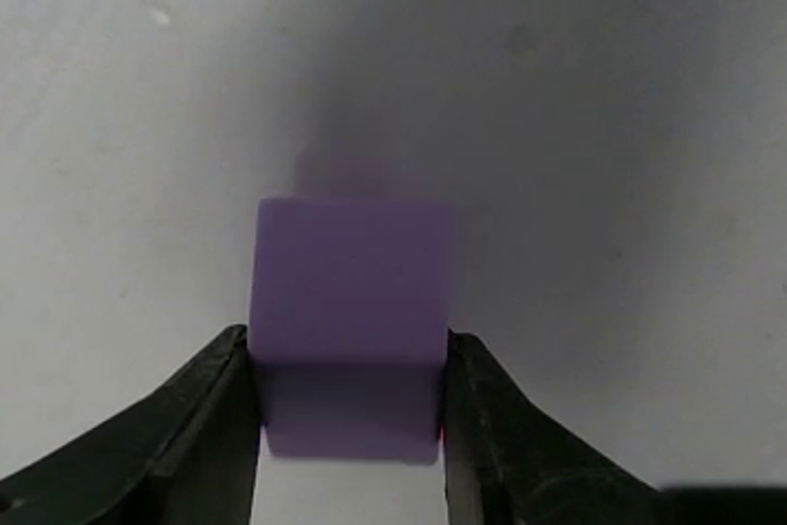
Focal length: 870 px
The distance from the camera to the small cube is 5 inches.
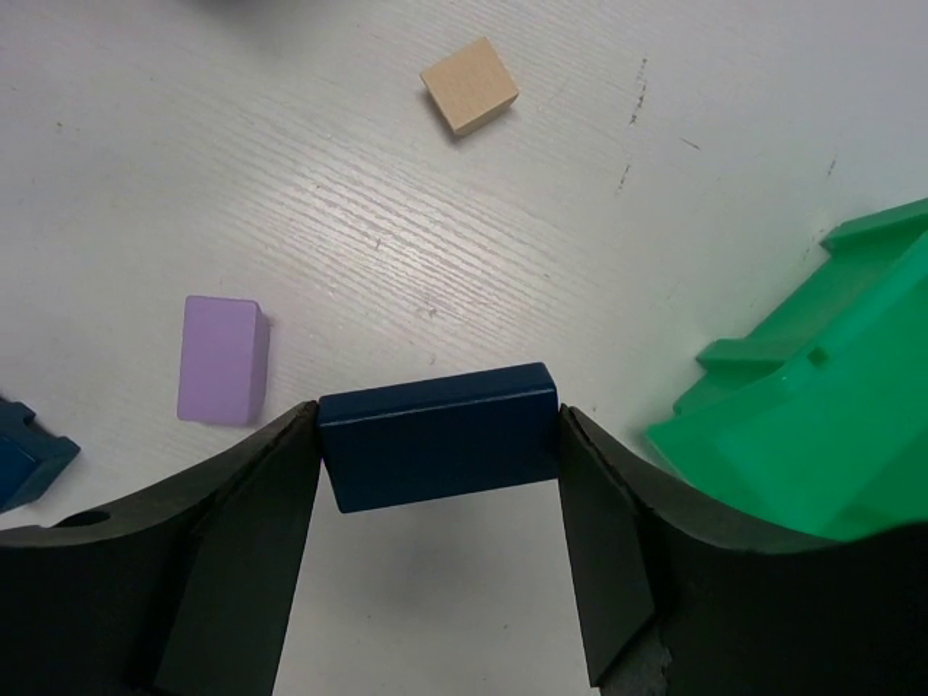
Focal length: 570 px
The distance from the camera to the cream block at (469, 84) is 10 inches.
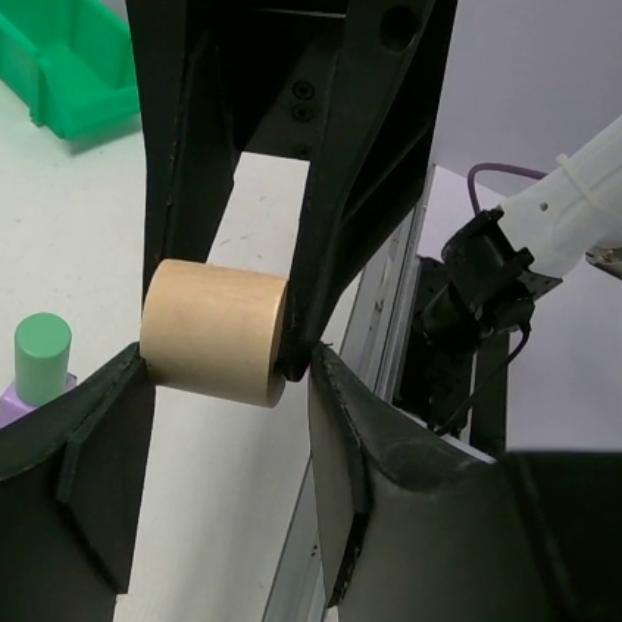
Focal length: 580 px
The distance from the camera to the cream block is 5 inches.
